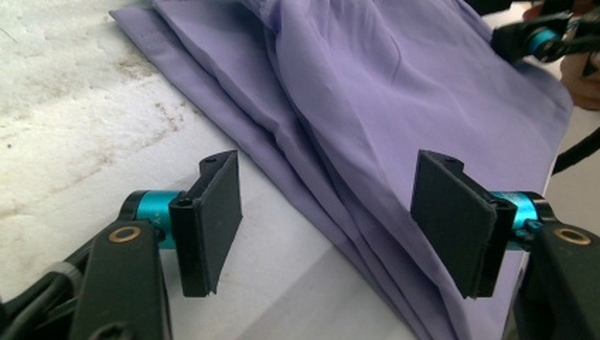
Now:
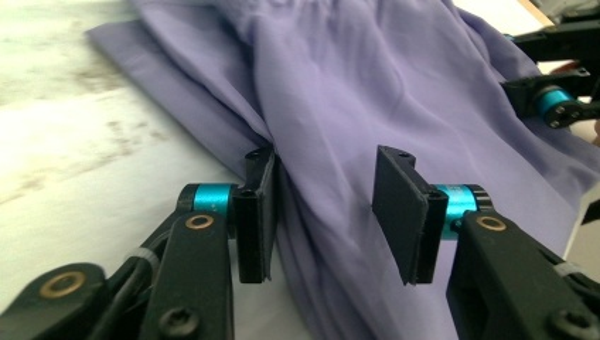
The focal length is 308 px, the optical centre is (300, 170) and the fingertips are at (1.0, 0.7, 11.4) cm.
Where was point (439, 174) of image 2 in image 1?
[438, 126]
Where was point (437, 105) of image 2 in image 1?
[431, 69]
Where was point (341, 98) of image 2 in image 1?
[347, 68]
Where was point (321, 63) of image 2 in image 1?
[329, 38]
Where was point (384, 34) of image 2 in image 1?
[379, 9]
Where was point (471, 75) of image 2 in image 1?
[457, 39]
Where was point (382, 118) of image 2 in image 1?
[386, 83]
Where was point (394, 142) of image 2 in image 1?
[400, 103]
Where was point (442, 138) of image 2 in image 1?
[437, 97]
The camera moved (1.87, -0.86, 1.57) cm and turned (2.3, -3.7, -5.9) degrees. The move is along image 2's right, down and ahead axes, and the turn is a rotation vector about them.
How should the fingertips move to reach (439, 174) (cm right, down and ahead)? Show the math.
In image 1: (438, 126)
Lens distortion: small
Corrected for the turn = (438, 126) rotated by (-2.3, 3.7, 5.9) degrees = (465, 153)
Parallax in x = 465 - 439 = 26 px
Pixels from centre = 465 - 300 = 165 px
Depth = (focal length · move right - pixels from centre · move ahead) / parallax = (308 · 1.87 - 165 · 1.57) / 26 = (575.96 - 259.05) / 26 = 316.91 / 26 = 12.2 cm
Right of the camera = (x - centre x) · depth / focal length = (439 - 300) · 12.2 / 308 = 5.5 cm
Down from the camera = (y - centre y) · depth / focal length = (174 - 170) · 12.2 / 308 = 0.2 cm
From the fingertips = (right, down, depth) - fingertips = (5.5, 0.2, 12.2) - (1.0, 0.7, 11.4) = (4.5, -0.5, 0.8) cm
If I closed now, would that point be between the fingertips? maybe
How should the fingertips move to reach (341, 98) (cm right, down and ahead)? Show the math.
In image 1: (347, 68)
Lens distortion: small
Corrected for the turn = (347, 68) rotated by (-2.3, 3.7, 5.9) degrees = (377, 87)
Parallax in x = 377 - 341 = 36 px
Pixels from centre = 377 - 300 = 77 px
Depth = (focal length · move right - pixels from centre · move ahead) / parallax = (308 · 1.87 - 77 · 1.57) / 36 = (575.96 - 120.89) / 36 = 455.07 / 36 = 12.6 cm
Right of the camera = (x - centre x) · depth / focal length = (341 - 300) · 12.6 / 308 = 1.7 cm
Down from the camera = (y - centre y) · depth / focal length = (98 - 170) · 12.6 / 308 = -2.9 cm
From the fingertips = (right, down, depth) - fingertips = (1.7, -2.9, 12.6) - (1.0, 0.7, 11.4) = (0.7, -3.6, 1.2) cm
If I closed now, would that point be between the fingertips? no
